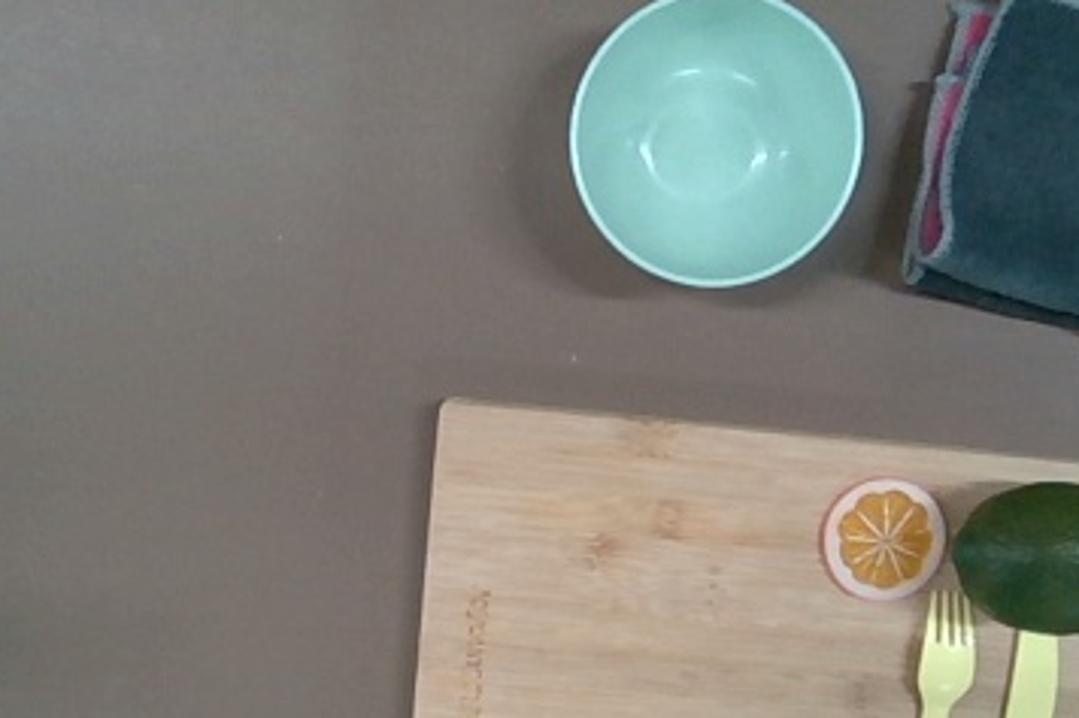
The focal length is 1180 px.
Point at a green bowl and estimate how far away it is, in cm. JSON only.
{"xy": [716, 107], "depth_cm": 51.1}
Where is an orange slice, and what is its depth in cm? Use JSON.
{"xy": [886, 525], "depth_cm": 53.9}
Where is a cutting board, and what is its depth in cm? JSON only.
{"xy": [656, 698], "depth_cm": 55.9}
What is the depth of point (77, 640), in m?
0.570
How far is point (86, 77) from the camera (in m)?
0.527
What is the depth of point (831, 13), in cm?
52.1
